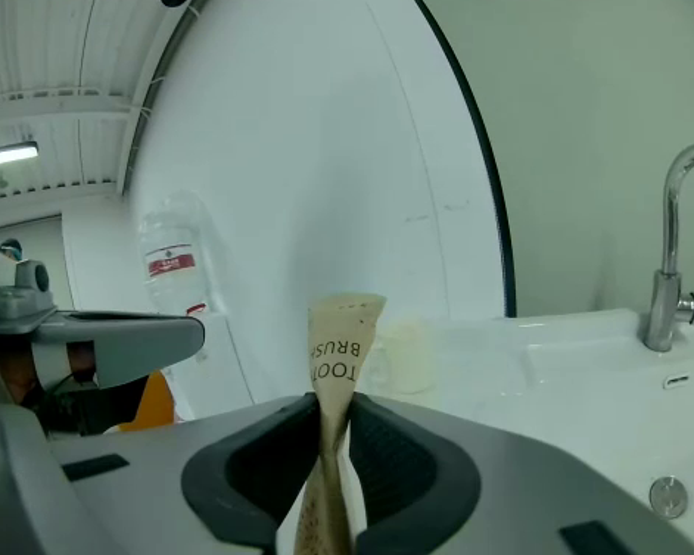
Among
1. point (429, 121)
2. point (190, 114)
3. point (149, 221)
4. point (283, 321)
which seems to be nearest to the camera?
point (429, 121)

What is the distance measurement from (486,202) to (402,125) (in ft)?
0.671

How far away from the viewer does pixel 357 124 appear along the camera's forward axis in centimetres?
41.2

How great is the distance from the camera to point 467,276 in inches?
14.00

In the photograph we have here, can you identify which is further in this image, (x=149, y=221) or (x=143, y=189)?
(x=143, y=189)

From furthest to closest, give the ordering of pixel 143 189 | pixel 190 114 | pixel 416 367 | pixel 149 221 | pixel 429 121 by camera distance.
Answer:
pixel 143 189, pixel 190 114, pixel 149 221, pixel 429 121, pixel 416 367

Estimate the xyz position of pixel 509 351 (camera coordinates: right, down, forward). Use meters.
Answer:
(0.256, 0.113, 0.300)

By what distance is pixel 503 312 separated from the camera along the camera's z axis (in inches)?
13.05

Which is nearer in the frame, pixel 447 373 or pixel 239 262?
pixel 447 373

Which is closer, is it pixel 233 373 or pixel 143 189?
pixel 233 373

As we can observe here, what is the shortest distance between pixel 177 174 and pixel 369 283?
1.269 m

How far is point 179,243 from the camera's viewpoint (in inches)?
30.98

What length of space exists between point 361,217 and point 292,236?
210mm

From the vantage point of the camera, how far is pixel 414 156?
1.205ft

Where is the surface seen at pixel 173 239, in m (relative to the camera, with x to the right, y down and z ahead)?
(-0.722, -0.166, 0.771)

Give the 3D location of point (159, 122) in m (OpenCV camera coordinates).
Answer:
(-1.407, -1.208, 1.176)

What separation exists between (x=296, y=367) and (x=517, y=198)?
2.471ft

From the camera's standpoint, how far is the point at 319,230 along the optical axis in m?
0.513

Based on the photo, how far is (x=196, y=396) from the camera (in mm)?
741

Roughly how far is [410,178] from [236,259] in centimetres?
64.4

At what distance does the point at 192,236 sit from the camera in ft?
2.781

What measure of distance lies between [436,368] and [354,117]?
51.0cm

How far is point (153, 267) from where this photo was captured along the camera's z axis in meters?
0.721
